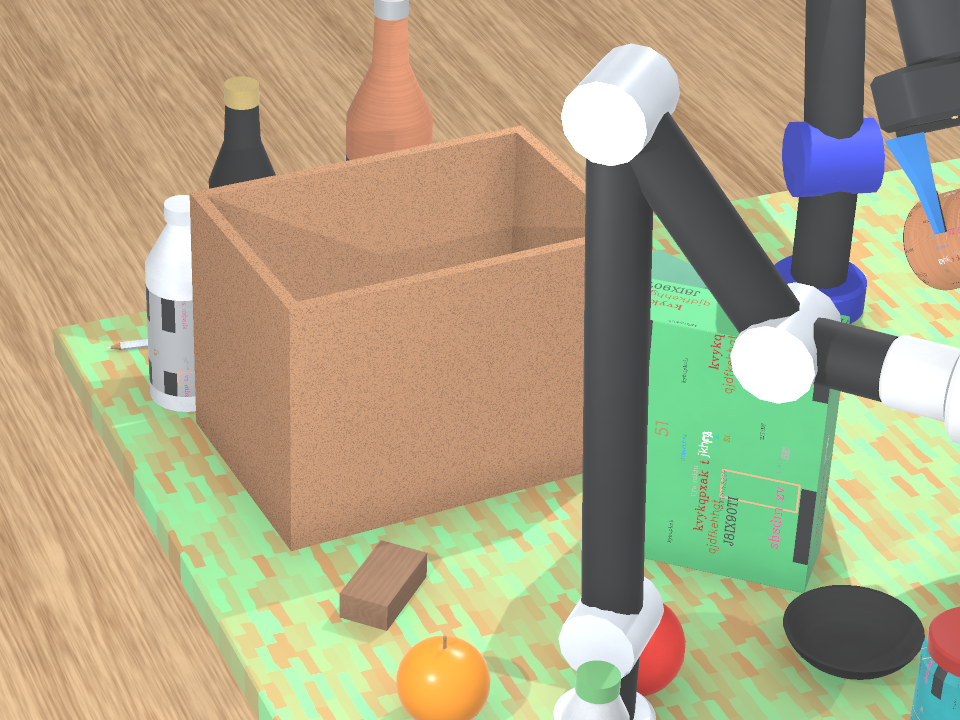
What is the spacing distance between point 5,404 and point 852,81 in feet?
6.35

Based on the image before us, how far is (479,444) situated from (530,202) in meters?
0.23

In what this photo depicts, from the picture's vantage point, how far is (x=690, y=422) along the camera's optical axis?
1954mm

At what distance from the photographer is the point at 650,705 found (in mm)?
1829

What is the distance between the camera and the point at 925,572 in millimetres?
2030

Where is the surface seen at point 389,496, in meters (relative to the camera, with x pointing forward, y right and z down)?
(2.044, -0.072, 0.108)

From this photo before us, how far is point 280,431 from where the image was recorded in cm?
198.6

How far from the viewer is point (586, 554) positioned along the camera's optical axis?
173.6 cm

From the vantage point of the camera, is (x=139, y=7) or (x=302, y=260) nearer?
(x=302, y=260)

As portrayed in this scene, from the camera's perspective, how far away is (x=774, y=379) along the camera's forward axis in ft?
5.31

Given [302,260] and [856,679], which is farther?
[302,260]

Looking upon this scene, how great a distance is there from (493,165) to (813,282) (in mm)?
342

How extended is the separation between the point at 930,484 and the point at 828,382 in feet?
1.81

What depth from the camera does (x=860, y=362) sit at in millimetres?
1595

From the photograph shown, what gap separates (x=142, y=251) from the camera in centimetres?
425.8

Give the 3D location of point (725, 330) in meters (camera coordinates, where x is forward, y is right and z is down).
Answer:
(1.911, 0.182, -0.022)

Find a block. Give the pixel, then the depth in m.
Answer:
(383, 585), 1.954 m

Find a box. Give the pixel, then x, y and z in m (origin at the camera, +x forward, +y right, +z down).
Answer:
[729,453], at (1.957, 0.189, 0.071)

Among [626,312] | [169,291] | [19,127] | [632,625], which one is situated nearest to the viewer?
[626,312]
